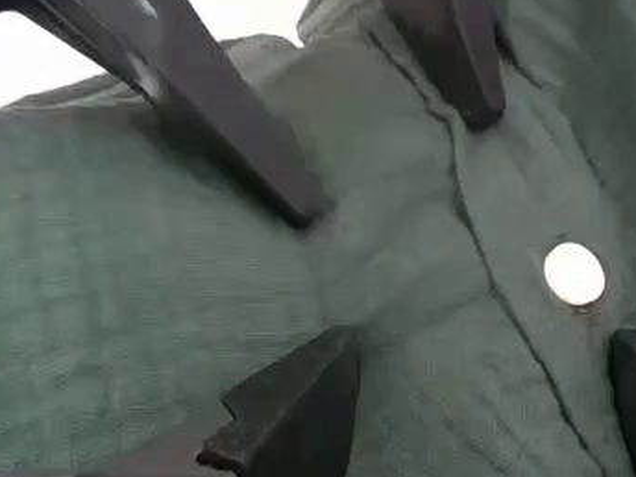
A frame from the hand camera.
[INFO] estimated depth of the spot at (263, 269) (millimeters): 113
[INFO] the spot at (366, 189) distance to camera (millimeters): 122
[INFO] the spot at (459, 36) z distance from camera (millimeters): 125
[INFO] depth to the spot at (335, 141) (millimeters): 128
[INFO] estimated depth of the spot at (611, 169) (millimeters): 114
